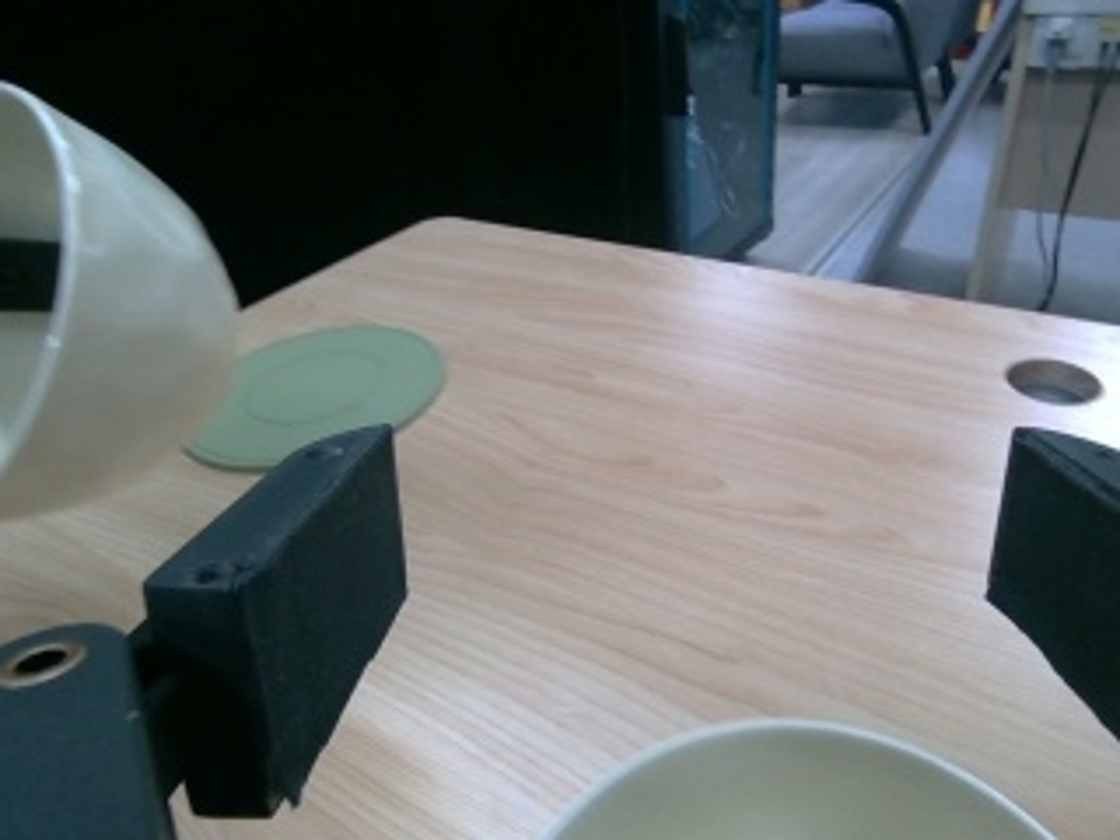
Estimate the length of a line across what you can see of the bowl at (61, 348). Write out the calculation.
Physical span ≈ 10.6 cm
Opposite edges: (66, 117), (66, 505)
Apparent span = 505 − 117 = 388 px
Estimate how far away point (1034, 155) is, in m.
1.44
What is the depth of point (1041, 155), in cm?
142.6
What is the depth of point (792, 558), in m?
0.33
